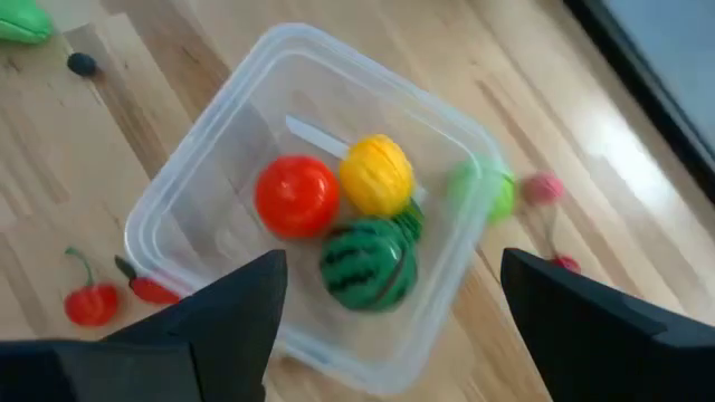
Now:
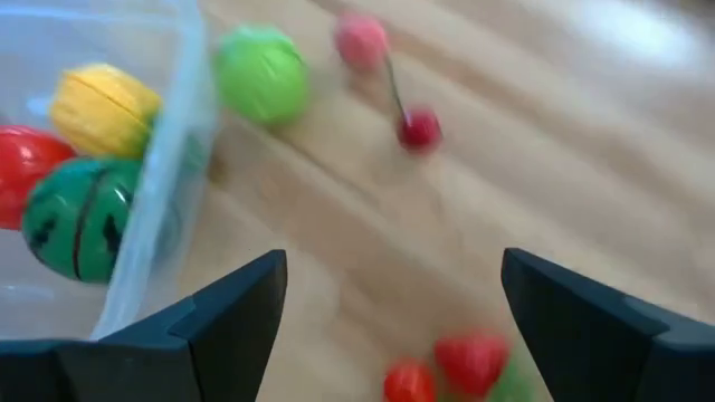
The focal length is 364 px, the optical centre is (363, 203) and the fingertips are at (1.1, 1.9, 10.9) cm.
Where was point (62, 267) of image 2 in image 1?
[359, 301]
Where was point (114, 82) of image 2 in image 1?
[399, 160]
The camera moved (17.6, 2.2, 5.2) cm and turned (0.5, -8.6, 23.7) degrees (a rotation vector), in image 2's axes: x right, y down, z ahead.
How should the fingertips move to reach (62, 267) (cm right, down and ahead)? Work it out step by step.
In image 1: (359, 301)
Lens distortion: small
Without the rotation = (359, 301) rotated by (-0.5, 8.6, -23.7) degrees = (454, 288)
Disparity in x = 454 − 62 = 392 px
Pixels from centre = 454 − 363 = 91 px
Depth = (focal length × move right − pixels from centre × move ahead) ÷ disparity = (364 × 17.6 − 91 × 5.2) ÷ 392 = (6406.4 − 473.2) ÷ 392 = 5933.2 ÷ 392 = 15.1 cm
Right of the camera ≈ -12.7 cm
Down from the camera ≈ 2.7 cm
Offset = (right, down, depth) − fingertips = (-12.7, 2.7, 15.1) − (1.1, 1.9, 10.9) = (-13.8, 0.8, 4.2) cm
Between the fingers? no
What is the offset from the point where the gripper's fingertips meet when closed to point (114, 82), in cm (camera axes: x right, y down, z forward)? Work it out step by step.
In image 1: (399, 160)
Lens distortion: small
Without the rotation = (399, 160) rotated by (-0.5, 8.6, -23.7) degrees = (433, 140)
Disparity in x = 433 − 114 = 319 px
Pixels from centre = 433 − 363 = 70 px
Depth = (focal length × move right − pixels from centre × move ahead) ÷ disparity = (364 × 17.6 − 70 × 5.2) ÷ 319 = (6406.4 − 364) ÷ 319 = 6042.4 ÷ 319 = 18.9 cm
Right of the camera ≈ -13.1 cm
Down from the camera ≈ -6.4 cm
Offset = (right, down, depth) − fingertips = (-13.1, -6.4, 18.9) − (1.1, 1.9, 10.9) = (-14.2, -8.3, 8.0) cm
Between the fingers? no
